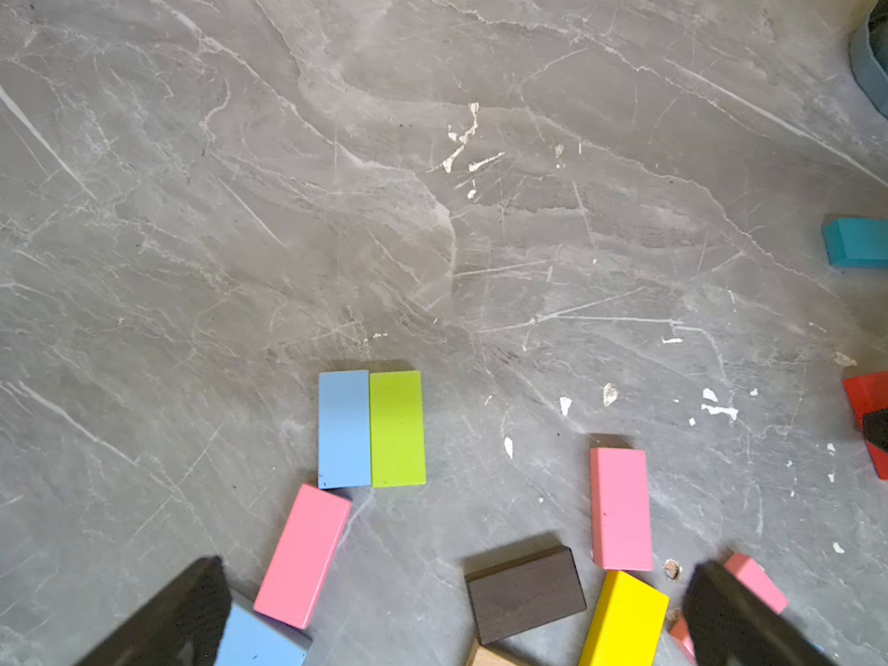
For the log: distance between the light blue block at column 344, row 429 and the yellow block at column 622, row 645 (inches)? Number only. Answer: 7.1
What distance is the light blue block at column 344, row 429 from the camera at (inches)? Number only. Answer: 10.5
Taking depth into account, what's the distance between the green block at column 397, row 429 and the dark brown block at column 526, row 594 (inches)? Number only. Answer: 4.2
